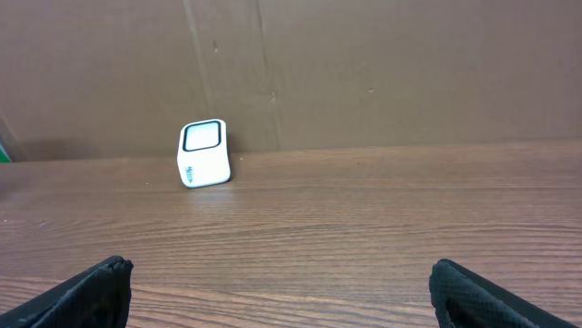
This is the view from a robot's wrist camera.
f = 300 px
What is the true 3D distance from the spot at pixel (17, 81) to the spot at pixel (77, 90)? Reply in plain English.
That's roughly 17.2 cm.

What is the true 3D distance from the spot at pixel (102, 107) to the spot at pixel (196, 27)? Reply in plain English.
That's roughly 32.8 cm.

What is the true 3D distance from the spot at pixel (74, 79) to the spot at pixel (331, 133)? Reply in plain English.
That's roughly 61.3 cm.

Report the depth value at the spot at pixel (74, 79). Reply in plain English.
69.1 cm from the camera.

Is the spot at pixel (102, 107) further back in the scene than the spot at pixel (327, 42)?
Yes

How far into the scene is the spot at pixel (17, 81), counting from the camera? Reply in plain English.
Close to 72.7 cm.

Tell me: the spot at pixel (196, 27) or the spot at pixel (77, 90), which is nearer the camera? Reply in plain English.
That's the spot at pixel (196, 27).

